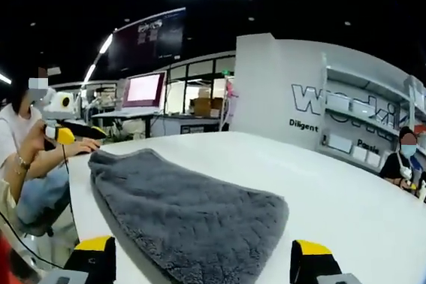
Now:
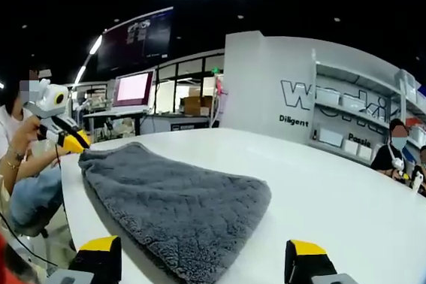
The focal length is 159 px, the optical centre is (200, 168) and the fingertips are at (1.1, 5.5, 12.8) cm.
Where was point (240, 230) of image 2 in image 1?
[262, 253]
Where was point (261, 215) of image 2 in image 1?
[280, 235]
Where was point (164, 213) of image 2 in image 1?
[183, 233]
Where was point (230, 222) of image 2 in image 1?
[252, 244]
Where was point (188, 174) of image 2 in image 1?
[205, 187]
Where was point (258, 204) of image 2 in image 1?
[278, 224]
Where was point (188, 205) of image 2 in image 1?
[207, 224]
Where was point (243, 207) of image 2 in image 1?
[264, 228]
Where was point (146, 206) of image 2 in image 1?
[163, 225]
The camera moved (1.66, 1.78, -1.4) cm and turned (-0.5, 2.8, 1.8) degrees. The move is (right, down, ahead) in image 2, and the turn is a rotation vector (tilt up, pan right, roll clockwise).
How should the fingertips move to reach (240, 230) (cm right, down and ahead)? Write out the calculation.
Same point in image 1: (262, 253)
Lens distortion: too large to triangulate
Depth ≈ 13.0 cm
Right of the camera ≈ 3.5 cm
Down from the camera ≈ 5.4 cm
From the fingertips = (right, down, depth) - fingertips = (3.5, 5.4, 13.0) - (1.1, 5.5, 12.8) = (2.4, -0.1, 0.2) cm
Between the fingers? maybe
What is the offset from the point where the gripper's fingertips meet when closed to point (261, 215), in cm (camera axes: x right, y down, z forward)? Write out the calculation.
Same point in image 1: (280, 235)
Lens distortion: too large to triangulate
Depth ≈ 15.8 cm
Right of the camera ≈ 6.5 cm
Down from the camera ≈ 5.0 cm
From the fingertips = (right, down, depth) - fingertips = (6.5, 5.0, 15.8) - (1.1, 5.5, 12.8) = (5.4, -0.5, 3.0) cm
Between the fingers? no
